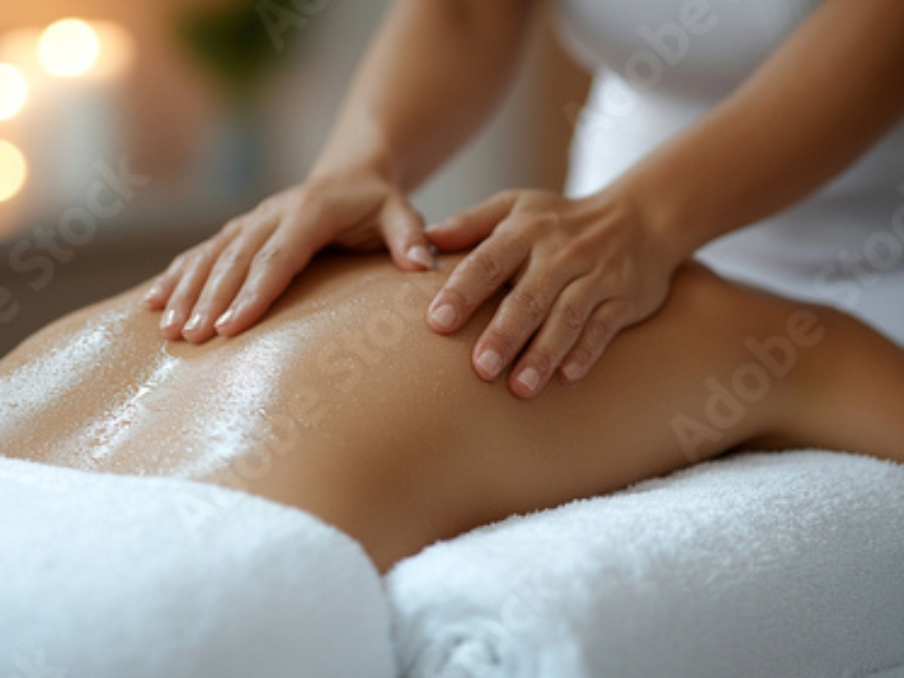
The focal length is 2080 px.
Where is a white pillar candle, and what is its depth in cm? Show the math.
Location: (78, 107)
Opposite edges: (64, 207), (93, 23)
Apparent size = √((93 − 64)² + (207 − 23)²) = 186 px
True size ≈ 15.2 cm
Distance from the camera = focal length × true size ÷ apparent size = 2080 × 15.2 ÷ 186 = 170.0 cm
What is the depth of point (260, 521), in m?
0.61
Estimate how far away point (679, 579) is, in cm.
63.2
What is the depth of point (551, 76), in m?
1.74
